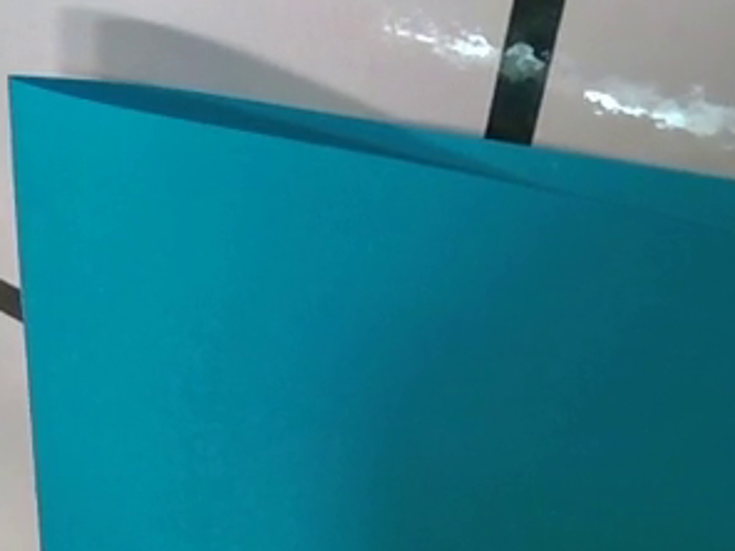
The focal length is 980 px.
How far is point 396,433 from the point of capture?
81 mm

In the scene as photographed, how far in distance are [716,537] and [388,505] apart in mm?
28

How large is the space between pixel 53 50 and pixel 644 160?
63mm

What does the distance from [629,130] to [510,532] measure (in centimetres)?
3.2

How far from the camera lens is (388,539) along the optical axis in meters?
0.084

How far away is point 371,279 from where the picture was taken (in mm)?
80

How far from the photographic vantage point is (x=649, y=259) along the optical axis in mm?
67

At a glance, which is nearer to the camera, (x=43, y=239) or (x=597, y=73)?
(x=597, y=73)

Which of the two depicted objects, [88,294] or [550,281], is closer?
[550,281]

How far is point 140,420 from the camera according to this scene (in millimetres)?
100

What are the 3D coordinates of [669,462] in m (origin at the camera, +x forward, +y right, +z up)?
(0.068, 0.021, -0.013)

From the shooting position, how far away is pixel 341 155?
7.9cm

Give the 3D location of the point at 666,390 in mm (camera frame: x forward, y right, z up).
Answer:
(67, 21, -8)

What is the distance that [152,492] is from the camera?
0.332ft

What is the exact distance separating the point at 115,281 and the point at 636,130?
53mm

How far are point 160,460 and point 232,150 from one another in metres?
0.034

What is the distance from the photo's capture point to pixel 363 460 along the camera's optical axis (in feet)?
0.275

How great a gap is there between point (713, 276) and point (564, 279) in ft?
0.034

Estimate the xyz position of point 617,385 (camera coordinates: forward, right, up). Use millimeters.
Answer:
(69, 18, -8)

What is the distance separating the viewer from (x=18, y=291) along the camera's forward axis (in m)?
0.114

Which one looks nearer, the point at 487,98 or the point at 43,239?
the point at 487,98
